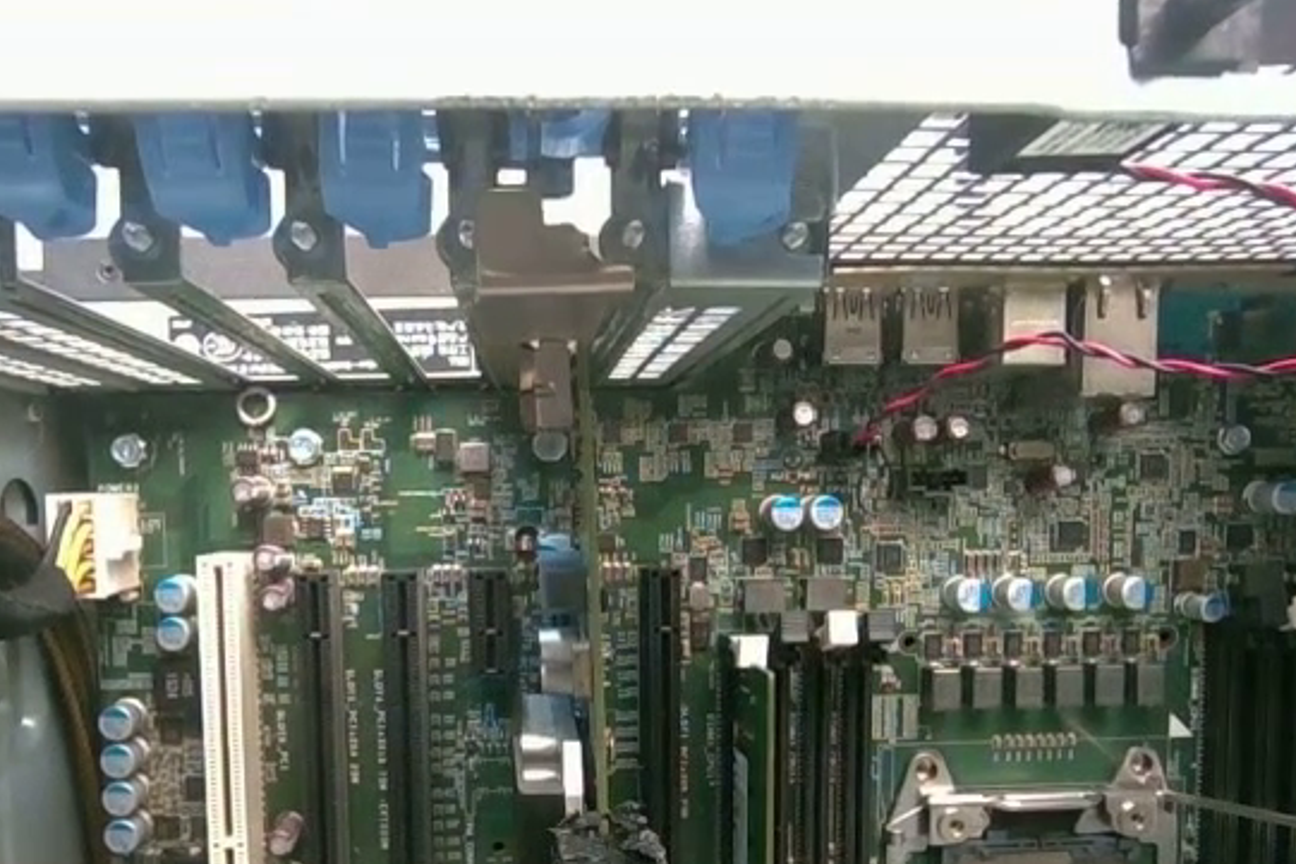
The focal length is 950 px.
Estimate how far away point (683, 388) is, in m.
0.227
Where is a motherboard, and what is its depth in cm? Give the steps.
Position in the image: (873, 661)
Edges: (102, 648), (1201, 688)
Size in pixels = √((1201 - 102)² + (688 - 648)²) = 1100 px
Real size ≈ 27.3 cm
Depth = focal length × real size / size in pixels = 950 × 27.3 / 1100 = 23.6 cm
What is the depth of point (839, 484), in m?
0.230
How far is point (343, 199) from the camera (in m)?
0.107
